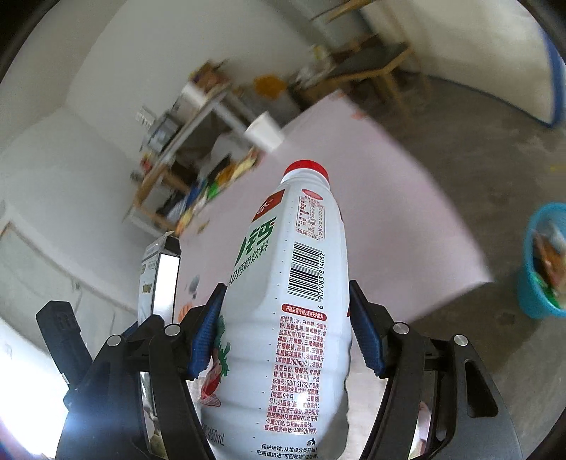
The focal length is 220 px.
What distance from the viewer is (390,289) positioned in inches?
6.68

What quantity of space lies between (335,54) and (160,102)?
195.5 cm

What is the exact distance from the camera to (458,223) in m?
0.164

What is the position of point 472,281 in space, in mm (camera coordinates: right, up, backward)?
(146, -38, -125)

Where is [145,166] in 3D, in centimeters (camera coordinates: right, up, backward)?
(-110.9, 51.6, -136.3)

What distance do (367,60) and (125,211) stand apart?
2632 millimetres

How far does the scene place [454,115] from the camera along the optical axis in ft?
2.394

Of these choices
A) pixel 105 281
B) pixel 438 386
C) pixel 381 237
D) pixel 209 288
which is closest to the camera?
pixel 438 386

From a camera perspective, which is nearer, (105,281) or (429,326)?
(429,326)

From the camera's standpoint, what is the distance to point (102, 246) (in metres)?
1.577

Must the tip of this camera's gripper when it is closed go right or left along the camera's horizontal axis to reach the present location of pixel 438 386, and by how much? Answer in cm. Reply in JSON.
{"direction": "right", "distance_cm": 5.7}

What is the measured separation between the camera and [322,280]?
9.1 centimetres

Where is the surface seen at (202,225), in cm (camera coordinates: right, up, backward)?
(-24.3, 2.0, -58.0)

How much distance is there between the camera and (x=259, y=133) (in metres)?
0.504

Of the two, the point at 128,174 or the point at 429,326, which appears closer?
the point at 429,326

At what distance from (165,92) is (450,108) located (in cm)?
259.9

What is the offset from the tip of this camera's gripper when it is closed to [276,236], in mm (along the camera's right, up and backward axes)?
(-7, 35, 28)

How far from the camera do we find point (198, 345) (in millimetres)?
71

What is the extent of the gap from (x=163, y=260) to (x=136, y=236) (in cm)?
237.2

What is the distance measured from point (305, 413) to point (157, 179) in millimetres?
1285

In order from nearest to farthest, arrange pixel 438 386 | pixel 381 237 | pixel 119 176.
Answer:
pixel 438 386, pixel 381 237, pixel 119 176

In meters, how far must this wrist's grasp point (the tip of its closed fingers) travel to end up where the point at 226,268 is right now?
0.266

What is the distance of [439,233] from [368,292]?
86 millimetres

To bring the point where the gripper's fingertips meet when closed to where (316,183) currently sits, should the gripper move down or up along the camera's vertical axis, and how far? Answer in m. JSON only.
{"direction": "up", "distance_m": 0.069}

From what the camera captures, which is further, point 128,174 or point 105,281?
point 128,174

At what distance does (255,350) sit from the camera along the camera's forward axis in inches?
2.72

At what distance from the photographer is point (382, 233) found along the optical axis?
0.205 meters
